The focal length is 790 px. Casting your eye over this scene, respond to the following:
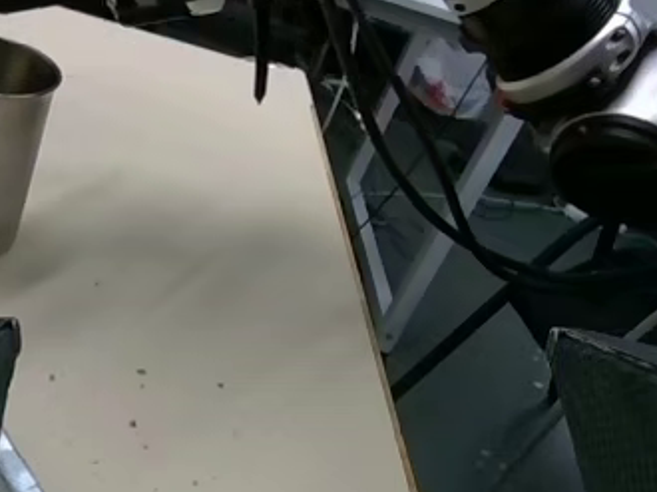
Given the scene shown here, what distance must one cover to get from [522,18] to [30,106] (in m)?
0.22

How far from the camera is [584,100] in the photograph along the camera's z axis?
38.3 centimetres

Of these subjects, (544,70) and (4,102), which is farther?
(544,70)

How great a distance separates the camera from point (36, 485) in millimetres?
238

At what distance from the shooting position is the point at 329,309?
401mm

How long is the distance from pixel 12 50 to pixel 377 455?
9.35 inches

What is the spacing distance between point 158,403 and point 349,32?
18.9 centimetres

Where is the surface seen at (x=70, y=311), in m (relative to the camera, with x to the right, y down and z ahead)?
(-0.113, 0.028, 0.329)

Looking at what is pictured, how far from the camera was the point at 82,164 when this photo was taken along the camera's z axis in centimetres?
42.8

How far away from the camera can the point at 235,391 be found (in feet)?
1.08

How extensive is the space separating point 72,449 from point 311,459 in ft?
0.32

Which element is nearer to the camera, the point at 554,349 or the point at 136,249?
the point at 554,349

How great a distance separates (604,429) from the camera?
0.09 m

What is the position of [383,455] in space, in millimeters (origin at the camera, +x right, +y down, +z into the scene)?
(22, 88, 331)

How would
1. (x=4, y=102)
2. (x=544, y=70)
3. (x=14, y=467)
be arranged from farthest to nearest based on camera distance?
1. (x=544, y=70)
2. (x=4, y=102)
3. (x=14, y=467)

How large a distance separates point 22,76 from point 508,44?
0.727 ft

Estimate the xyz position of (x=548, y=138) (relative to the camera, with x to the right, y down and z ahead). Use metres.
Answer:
(0.104, -0.052, 0.399)

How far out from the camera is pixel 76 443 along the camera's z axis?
269 mm

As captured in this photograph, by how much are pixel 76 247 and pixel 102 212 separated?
0.04 m

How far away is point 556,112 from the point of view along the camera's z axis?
0.39m

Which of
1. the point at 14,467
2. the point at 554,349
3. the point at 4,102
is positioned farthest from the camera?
the point at 4,102

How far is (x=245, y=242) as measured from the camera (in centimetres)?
42.5

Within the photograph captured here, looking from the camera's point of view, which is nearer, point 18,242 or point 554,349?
point 554,349
